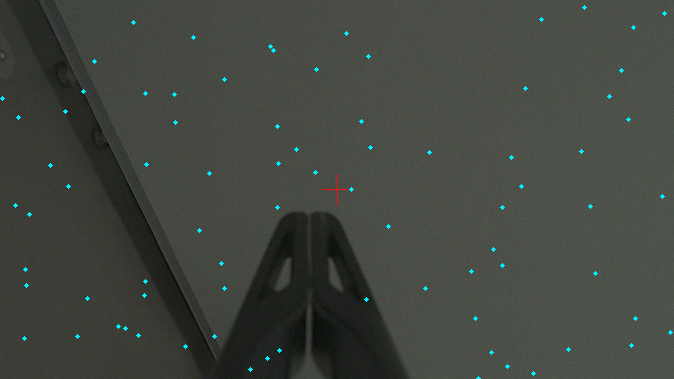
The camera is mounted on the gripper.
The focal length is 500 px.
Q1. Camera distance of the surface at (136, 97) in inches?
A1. Looks like 24.7 inches.

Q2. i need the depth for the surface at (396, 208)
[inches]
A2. Around 26.4 inches.

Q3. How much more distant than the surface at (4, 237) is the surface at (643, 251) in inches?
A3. Roughly 4.5 inches farther from the camera.

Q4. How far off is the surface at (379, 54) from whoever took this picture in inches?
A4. Around 22.4 inches.

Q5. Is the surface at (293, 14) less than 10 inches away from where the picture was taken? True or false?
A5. False

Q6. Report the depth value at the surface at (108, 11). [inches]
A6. I'd say 22.6 inches.

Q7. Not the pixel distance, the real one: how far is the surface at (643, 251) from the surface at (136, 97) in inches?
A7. roughly 26.9 inches

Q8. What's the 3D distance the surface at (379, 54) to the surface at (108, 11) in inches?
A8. It comes to 12.8 inches.

